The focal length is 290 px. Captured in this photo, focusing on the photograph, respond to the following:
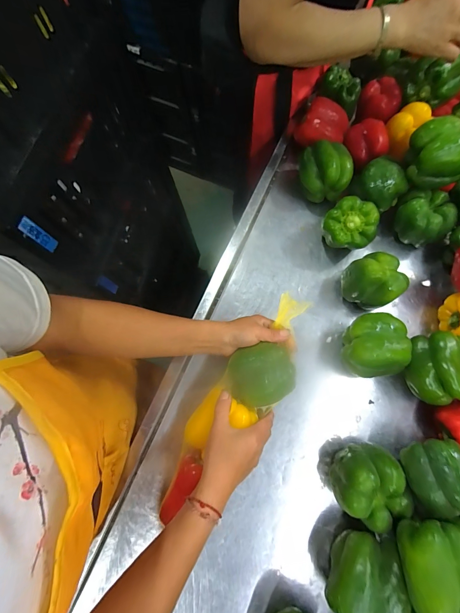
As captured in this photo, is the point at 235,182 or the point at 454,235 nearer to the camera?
the point at 454,235

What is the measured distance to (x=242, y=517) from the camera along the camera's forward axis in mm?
448

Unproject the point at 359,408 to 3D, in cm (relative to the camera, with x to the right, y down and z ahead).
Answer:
(22.6, 17.3, 48.1)

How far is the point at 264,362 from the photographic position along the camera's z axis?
1.380ft

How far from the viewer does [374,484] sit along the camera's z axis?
0.371m

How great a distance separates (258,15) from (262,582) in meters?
0.803

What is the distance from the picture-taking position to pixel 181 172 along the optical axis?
1.479 metres

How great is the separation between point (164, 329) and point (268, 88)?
544mm

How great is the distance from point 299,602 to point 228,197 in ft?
4.833

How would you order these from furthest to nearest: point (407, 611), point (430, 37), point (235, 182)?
point (235, 182) > point (430, 37) > point (407, 611)

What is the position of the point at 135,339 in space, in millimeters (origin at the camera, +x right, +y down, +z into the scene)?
(-125, 43, 403)

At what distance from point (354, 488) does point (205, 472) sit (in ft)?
0.671

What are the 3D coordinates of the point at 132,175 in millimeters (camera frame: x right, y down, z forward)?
(-209, -289, 637)

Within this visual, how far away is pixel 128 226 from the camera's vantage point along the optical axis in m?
0.677

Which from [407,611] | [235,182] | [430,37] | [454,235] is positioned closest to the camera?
[407,611]

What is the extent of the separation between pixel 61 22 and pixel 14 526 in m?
0.554

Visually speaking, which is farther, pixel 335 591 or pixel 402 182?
pixel 402 182

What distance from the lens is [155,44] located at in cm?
95.5

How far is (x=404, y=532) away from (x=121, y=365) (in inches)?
19.56

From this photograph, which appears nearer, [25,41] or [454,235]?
[25,41]

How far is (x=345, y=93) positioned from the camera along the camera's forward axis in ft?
1.765

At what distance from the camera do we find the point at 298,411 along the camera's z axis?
484mm

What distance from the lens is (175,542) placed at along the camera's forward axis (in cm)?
31.3
